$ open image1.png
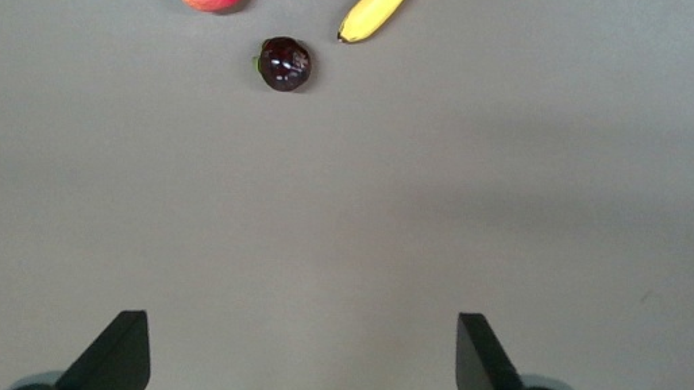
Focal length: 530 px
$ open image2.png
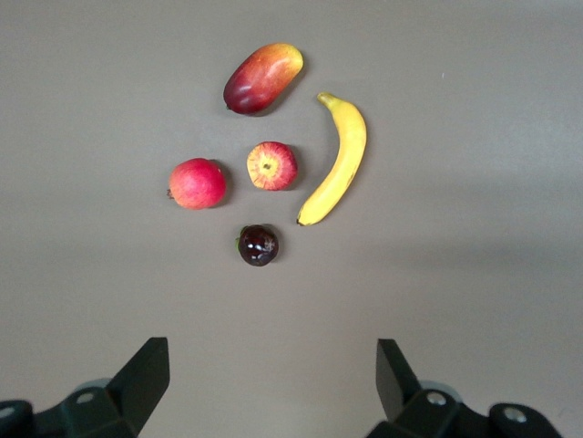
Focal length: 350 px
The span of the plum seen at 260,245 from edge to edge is 6 cm.
